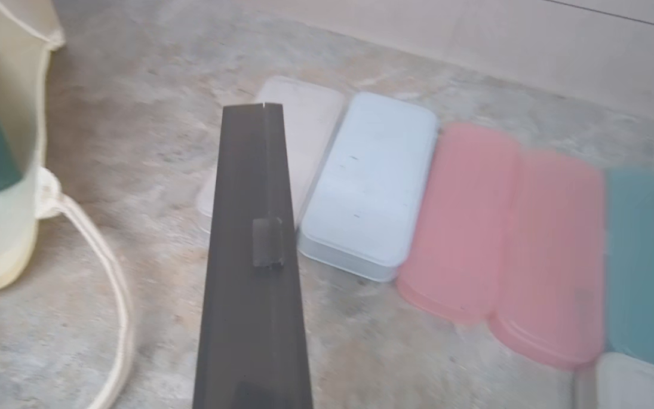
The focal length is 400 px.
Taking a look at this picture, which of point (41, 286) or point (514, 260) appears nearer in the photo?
point (41, 286)

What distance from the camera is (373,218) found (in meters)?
0.353

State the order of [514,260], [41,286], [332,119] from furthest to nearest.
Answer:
[332,119] > [514,260] > [41,286]

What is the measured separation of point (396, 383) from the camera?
28.7 centimetres

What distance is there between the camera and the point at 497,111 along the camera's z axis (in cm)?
52.2

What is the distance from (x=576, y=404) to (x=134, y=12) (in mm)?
652

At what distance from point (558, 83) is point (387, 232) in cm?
36.6

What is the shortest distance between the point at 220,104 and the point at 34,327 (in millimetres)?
296

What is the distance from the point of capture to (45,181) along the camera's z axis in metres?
0.277

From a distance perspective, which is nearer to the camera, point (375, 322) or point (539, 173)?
point (375, 322)

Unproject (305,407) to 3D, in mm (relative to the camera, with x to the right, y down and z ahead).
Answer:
(-5, 41, 83)

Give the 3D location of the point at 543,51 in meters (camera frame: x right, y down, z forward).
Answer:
(0.247, -0.161, 0.570)

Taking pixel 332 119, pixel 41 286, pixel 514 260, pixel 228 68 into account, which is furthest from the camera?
pixel 228 68

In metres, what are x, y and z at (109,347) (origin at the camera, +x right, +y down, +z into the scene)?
(-0.162, 0.098, 0.265)

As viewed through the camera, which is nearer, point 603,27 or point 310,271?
point 310,271

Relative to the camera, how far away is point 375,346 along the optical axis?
0.304m

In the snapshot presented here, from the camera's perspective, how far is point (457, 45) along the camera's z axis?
586 millimetres

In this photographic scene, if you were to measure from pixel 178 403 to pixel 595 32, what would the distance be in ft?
1.888

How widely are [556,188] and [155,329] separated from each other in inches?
15.14

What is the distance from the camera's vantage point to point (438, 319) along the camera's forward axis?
33.1 centimetres

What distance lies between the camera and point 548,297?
34.5cm

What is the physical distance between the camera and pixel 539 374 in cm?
31.3

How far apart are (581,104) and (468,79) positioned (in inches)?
4.98
